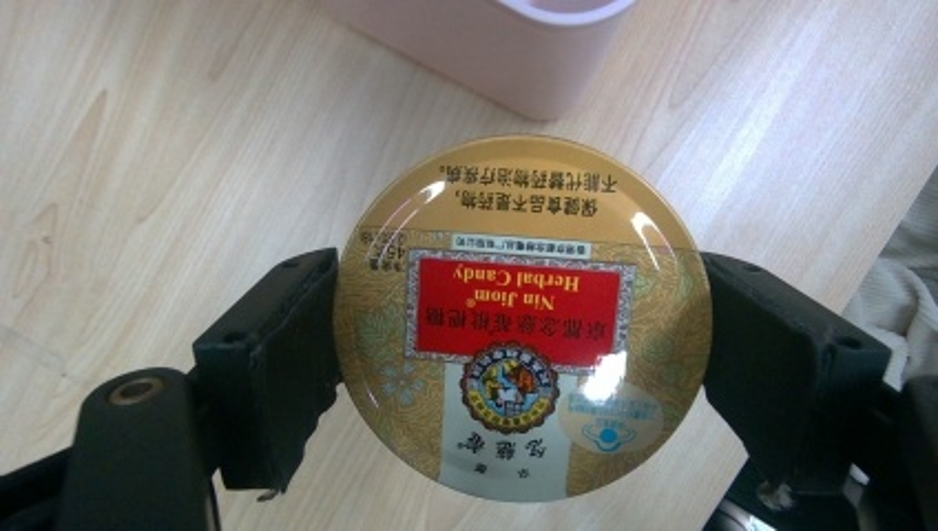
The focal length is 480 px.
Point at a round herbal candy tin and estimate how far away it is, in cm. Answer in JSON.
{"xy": [523, 295], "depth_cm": 8.5}
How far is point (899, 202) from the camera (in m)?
0.237
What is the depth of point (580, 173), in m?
0.082
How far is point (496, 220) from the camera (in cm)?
8.4
